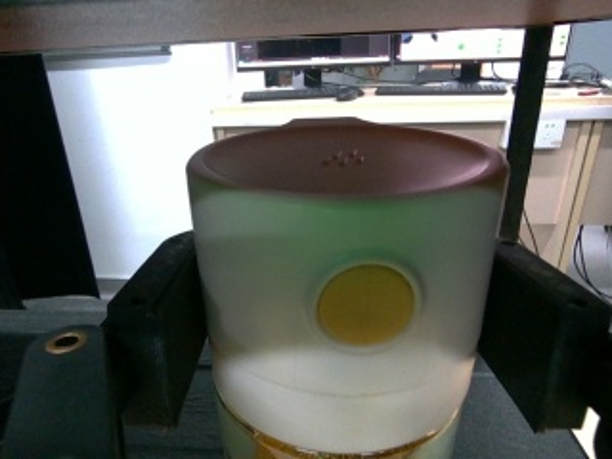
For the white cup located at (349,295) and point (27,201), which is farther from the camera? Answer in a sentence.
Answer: I think point (27,201).
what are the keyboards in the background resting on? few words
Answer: a light-coloured desk
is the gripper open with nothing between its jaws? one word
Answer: No
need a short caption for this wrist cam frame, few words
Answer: Gripper around a pale cylindrical container
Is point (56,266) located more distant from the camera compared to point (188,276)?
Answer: yes
